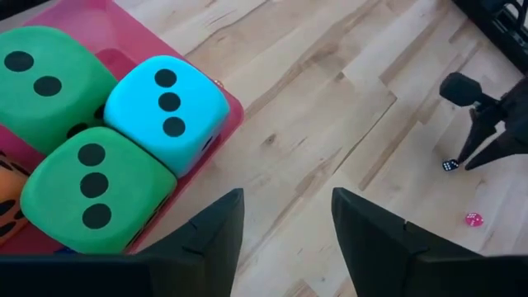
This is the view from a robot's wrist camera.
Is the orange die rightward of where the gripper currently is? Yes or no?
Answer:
No
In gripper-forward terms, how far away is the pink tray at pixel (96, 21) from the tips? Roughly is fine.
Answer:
Approximately 21 centimetres.
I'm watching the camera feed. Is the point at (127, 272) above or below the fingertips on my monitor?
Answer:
In the picture, the point at (127, 272) is below the fingertips.
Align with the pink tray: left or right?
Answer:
Hmm, left.
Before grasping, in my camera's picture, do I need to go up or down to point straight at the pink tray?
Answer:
Up, in its own frame.
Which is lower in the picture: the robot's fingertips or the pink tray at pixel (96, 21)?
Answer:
The robot's fingertips are lower in the picture.
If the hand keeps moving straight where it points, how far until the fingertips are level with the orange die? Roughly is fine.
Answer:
7 centimetres.
